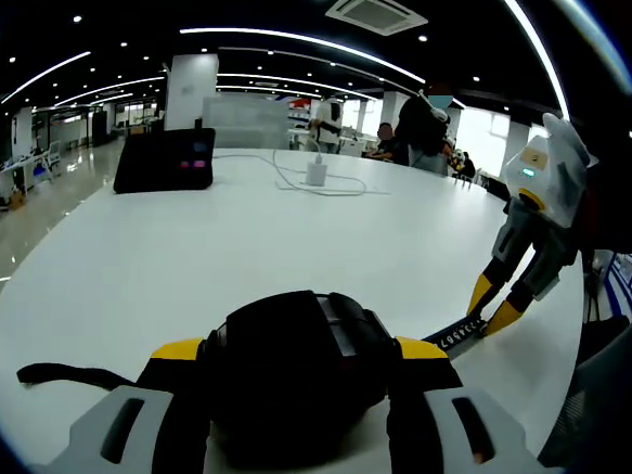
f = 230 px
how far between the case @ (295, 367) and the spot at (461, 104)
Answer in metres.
6.973 metres
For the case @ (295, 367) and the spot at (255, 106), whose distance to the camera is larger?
The spot at (255, 106)
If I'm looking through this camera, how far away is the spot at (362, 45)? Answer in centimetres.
314.8 centimetres
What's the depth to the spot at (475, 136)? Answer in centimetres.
458.1 centimetres
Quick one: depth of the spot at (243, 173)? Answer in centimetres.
57.7 centimetres
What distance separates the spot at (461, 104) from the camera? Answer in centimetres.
451.2 centimetres
